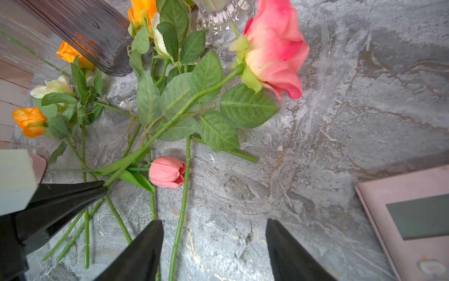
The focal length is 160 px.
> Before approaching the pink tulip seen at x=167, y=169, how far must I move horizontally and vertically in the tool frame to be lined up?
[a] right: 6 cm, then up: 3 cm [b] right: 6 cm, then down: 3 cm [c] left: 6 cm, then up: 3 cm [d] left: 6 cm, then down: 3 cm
[d] left: 6 cm, then down: 3 cm
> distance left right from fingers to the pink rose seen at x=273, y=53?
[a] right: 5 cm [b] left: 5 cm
[a] right: 5 cm
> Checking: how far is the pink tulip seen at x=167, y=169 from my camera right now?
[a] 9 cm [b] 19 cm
[b] 19 cm
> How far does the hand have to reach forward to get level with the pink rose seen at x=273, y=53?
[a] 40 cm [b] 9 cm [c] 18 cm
[b] 9 cm
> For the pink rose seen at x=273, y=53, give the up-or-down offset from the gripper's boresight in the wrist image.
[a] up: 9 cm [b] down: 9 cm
[a] up: 9 cm
